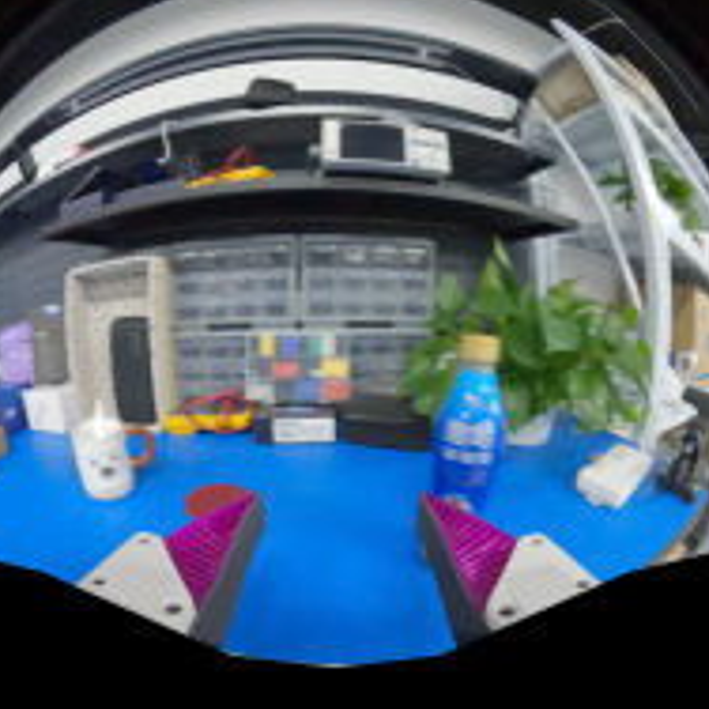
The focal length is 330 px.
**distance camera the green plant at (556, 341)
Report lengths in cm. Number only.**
30.6

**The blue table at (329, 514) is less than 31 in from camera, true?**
yes

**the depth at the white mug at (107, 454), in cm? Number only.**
30.7

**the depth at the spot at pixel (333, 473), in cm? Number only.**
46.3

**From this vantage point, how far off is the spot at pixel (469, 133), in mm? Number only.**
582

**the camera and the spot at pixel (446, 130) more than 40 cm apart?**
yes

